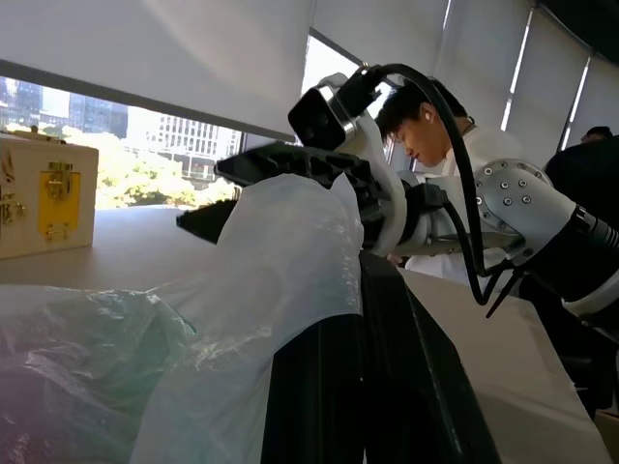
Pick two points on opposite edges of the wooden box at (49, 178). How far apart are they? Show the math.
Actual size ≈ 13.8 cm
Opposite edges: (49, 137), (49, 250)
Apparent size = 250 − 137 = 113 px
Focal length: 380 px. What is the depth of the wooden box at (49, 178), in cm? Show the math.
Depth = focal length × actual size ÷ apparent size = 380 × 13.8 ÷ 113 = 46.4 cm
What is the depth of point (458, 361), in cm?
6.3
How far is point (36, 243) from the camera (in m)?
0.452
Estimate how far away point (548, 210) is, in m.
0.247
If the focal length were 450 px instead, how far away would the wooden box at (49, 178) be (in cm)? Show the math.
Depth = focal length × actual size ÷ apparent size = 450 × 13.8 ÷ 113 = 55.0 cm
